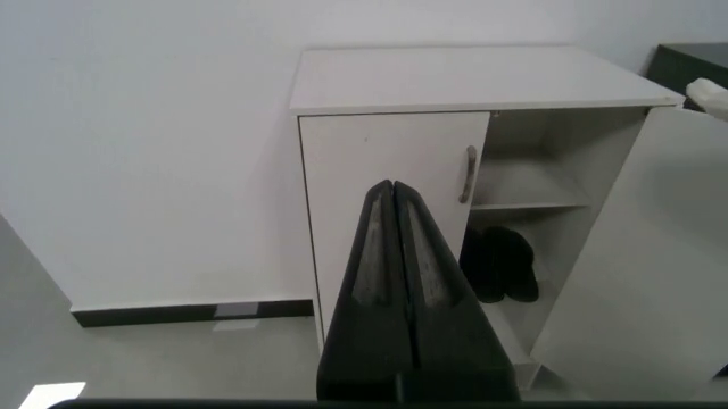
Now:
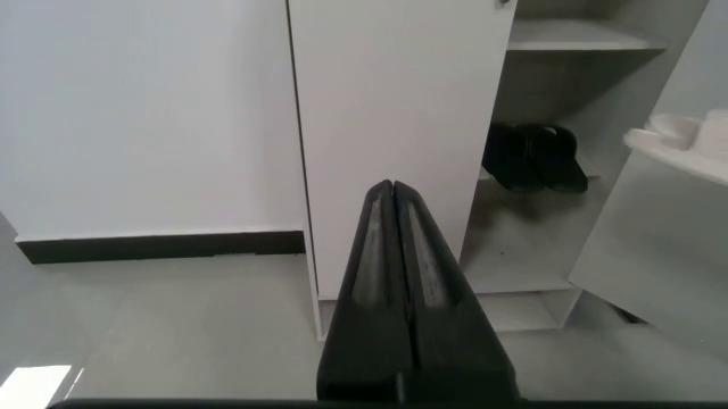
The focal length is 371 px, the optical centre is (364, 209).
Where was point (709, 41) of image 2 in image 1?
[617, 210]
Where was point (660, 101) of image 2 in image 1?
[588, 241]
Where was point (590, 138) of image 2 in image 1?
[545, 245]
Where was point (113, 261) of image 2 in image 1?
[150, 325]
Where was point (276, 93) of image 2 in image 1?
[291, 203]
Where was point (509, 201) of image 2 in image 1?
hidden
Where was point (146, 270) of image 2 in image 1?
[179, 334]
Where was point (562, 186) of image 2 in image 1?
[518, 295]
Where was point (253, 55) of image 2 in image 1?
[272, 177]
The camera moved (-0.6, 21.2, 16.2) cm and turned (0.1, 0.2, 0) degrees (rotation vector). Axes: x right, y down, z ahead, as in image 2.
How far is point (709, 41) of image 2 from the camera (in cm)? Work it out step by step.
Match in image 1: (617, 210)
Lens distortion: small
Corrected for the turn = (617, 210) rotated by (-0.1, -0.2, 0) degrees = (615, 211)
Parallax in y = 211 - 41 = 170 px
Pixels from centre = 211 - 209 = 2 px
Depth = (focal length * move down - pixels from centre * move ahead) / parallax = (371 * 21.2 - 2 * 16.2) / 170 = (7865.2 - 32.4) / 170 = 7832.8 / 170 = 46.1 cm
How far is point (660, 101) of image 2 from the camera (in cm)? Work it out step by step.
Match in image 1: (588, 241)
Lens distortion: small
Corrected for the turn = (588, 241) rotated by (-0.1, -0.2, 0) degrees = (586, 242)
Parallax in y = 242 - 101 = 141 px
Pixels from centre = 242 - 209 = 33 px
Depth = (focal length * move down - pixels from centre * move ahead) / parallax = (371 * 21.2 - 33 * 16.2) / 141 = (7865.2 - 534.6) / 141 = 7330.6 / 141 = 52.0 cm
